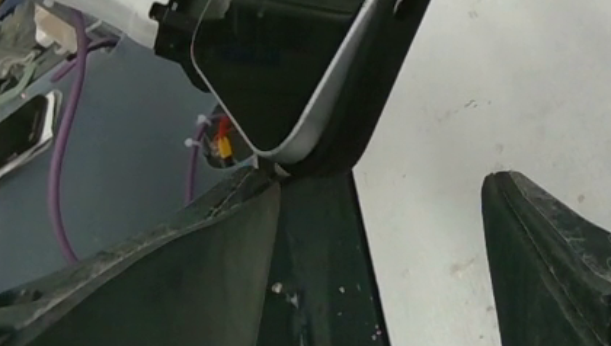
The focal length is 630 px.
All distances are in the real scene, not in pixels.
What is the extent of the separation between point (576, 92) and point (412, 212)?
14.3cm

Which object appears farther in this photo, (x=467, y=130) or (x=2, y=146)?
(x=2, y=146)

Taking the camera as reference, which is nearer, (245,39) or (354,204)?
(245,39)

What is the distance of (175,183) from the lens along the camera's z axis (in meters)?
0.639

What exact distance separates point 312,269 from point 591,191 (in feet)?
0.699

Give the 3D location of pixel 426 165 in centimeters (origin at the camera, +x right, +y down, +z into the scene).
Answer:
(9.0, -0.6, 46.3)

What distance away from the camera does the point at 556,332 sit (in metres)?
0.089

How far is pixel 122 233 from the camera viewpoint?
65.8 centimetres

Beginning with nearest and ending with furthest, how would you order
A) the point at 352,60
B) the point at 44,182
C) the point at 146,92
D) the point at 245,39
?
the point at 352,60 < the point at 245,39 < the point at 146,92 < the point at 44,182

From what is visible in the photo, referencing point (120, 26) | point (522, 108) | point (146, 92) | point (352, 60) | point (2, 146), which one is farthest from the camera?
point (2, 146)

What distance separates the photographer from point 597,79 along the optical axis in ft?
1.314

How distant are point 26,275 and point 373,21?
692mm

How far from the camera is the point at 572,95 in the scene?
408 millimetres

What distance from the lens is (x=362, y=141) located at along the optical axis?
0.464ft

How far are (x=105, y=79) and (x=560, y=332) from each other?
2.609 feet

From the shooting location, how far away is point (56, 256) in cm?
71.4

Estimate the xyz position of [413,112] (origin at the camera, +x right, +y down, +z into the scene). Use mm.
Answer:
(86, -48, 491)

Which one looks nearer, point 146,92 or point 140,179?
point 140,179

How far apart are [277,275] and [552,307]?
42.3 centimetres

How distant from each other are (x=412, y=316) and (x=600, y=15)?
0.247 metres

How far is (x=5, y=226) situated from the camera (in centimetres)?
80.7

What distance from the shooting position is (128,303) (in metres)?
0.077

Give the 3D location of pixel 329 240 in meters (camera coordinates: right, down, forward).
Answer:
(0.020, 0.050, 0.490)
